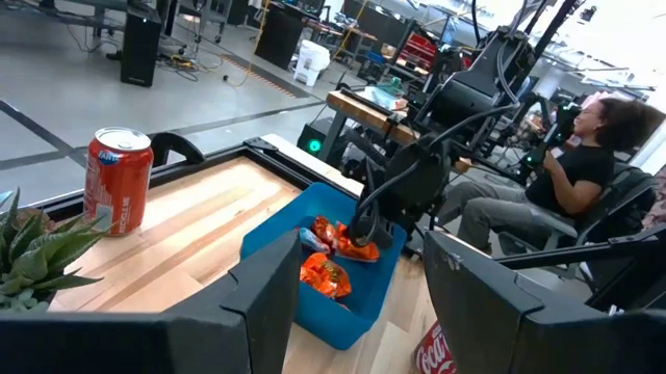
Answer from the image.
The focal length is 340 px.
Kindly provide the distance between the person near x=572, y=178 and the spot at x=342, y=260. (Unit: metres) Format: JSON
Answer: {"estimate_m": 1.61}
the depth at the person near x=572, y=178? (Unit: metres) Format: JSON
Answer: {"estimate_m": 1.65}
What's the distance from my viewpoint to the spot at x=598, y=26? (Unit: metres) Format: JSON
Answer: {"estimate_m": 4.01}
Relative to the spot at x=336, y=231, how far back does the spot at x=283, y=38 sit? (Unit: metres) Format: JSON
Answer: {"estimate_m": 4.84}
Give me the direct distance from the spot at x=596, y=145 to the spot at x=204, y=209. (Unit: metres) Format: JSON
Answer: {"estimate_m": 1.87}
